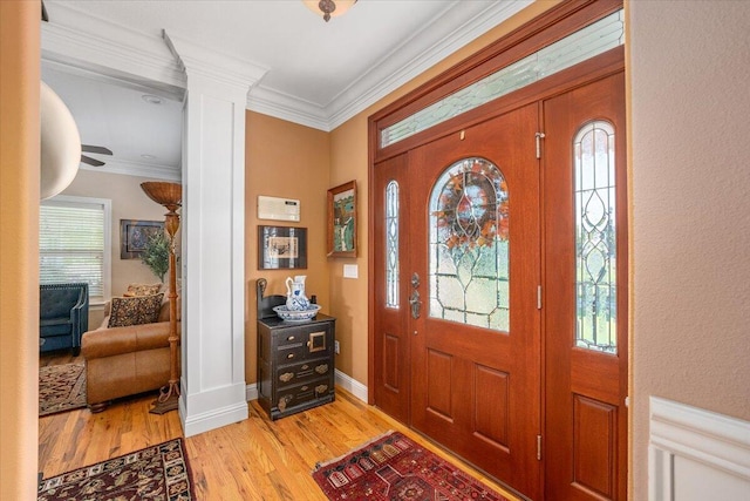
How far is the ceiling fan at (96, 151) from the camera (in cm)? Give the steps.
Edge pixels: (81, 151), (113, 155)
True size ≈ 31.9 cm
Size in pixels = √((113 - 81)² + (155 - 151)²) = 32 px
Focal length ≈ 320 px
Distance = focal length · true size / size in pixels = 320 · 31.9 / 32 = 319.0 cm
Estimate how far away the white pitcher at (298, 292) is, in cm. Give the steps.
Edge pixels: (297, 275), (297, 310)
True size ≈ 30.8 cm
Size in pixels = 310 - 275 = 35 px
Distance = focal length · true size / size in pixels = 320 · 30.8 / 35 = 281.6 cm
